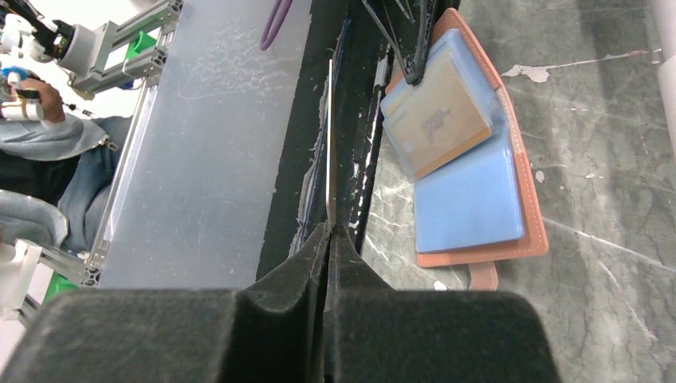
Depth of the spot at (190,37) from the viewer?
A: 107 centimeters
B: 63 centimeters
B
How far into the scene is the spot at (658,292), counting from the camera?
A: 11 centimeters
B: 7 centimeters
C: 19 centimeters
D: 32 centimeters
C
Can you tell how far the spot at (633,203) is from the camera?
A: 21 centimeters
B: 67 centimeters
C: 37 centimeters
A
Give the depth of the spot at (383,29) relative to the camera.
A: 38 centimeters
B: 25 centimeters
B
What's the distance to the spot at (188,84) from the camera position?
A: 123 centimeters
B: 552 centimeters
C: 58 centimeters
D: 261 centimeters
C
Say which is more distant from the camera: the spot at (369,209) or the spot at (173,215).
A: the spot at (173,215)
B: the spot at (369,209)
A
